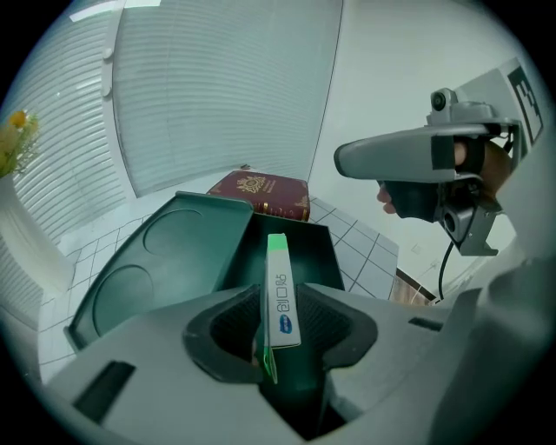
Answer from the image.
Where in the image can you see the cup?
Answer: No cup in view.
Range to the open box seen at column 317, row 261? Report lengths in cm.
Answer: 20.6 centimetres.
